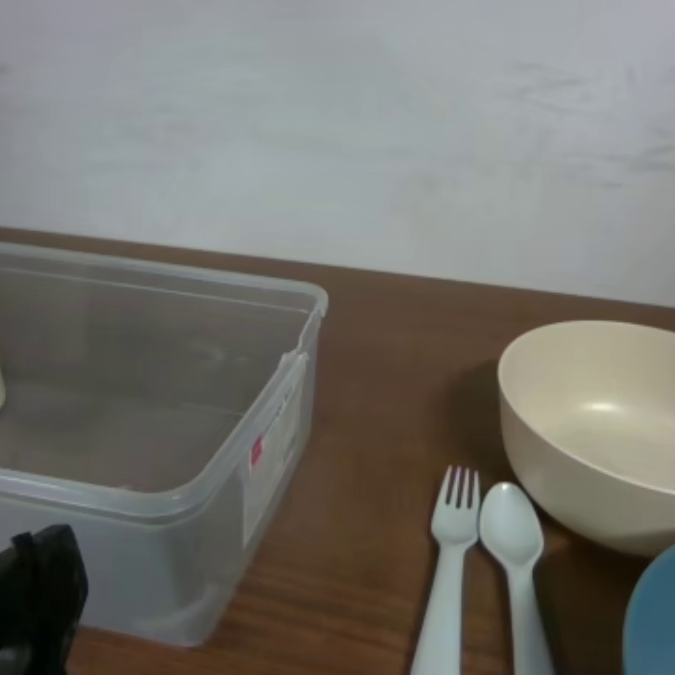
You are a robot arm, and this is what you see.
Which way should the fork seen at x=454, y=514 slide to get closer to the centre of the photo, right or left? -> Left.
From the camera's view, if the gripper moved a little rightward, would the space between it and the fork seen at x=454, y=514 get larger or smaller? -> Smaller.
Which side edge of the frame is the container seen at x=143, y=441 farthest from: left or right? -> Right.
